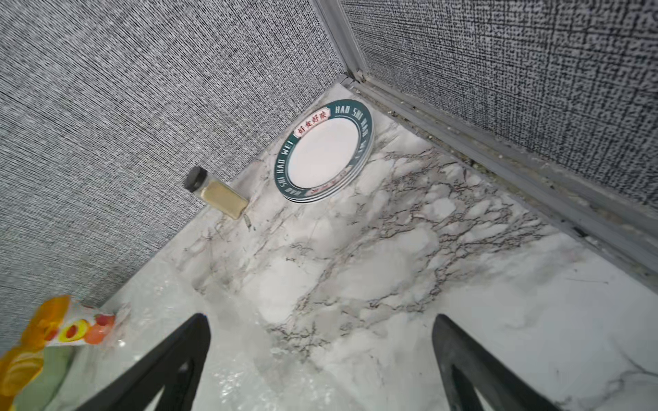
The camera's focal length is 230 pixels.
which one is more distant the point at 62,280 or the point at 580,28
the point at 62,280
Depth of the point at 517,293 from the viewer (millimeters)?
178 millimetres
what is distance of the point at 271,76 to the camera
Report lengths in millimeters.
486 millimetres
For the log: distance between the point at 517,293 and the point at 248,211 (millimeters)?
399 millimetres
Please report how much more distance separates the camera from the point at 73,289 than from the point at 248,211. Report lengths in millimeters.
158 millimetres
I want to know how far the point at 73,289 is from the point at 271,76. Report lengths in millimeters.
726 millimetres
